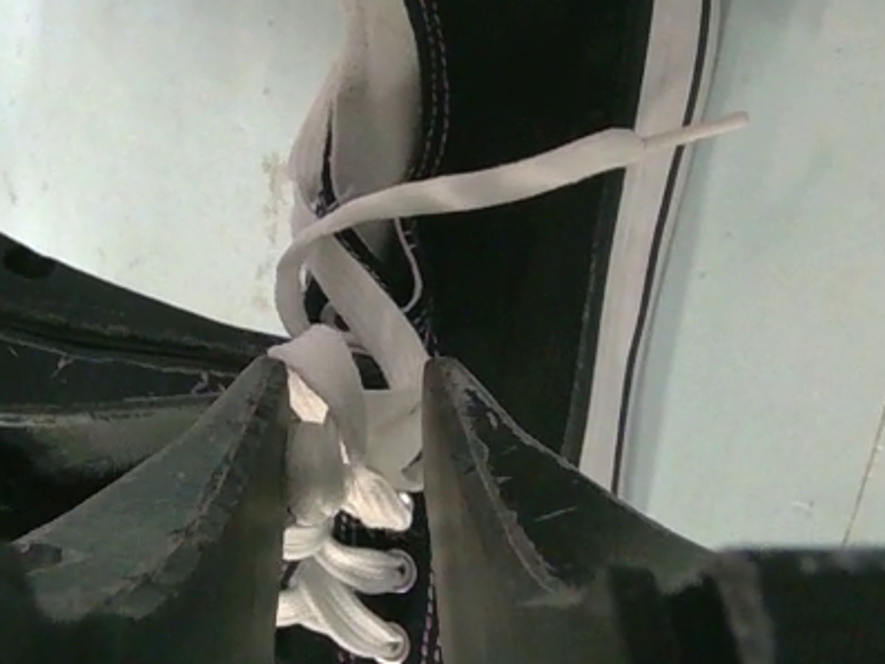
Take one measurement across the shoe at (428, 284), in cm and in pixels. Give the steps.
Physical span ≈ 7.3 cm
Opposite edges: (277, 272), (648, 302)
Apparent span = √((648 − 277)² + (302 − 272)²) = 372 px
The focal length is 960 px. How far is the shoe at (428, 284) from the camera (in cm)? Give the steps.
Depth = focal length × physical span ÷ apparent span = 960 × 7.3 ÷ 372 = 18.8 cm
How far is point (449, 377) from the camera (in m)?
0.129
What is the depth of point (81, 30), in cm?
34.1
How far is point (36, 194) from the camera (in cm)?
38.2
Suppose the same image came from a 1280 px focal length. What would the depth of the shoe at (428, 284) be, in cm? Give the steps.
Depth = focal length × physical span ÷ apparent span = 1280 × 7.3 ÷ 372 = 25.1 cm
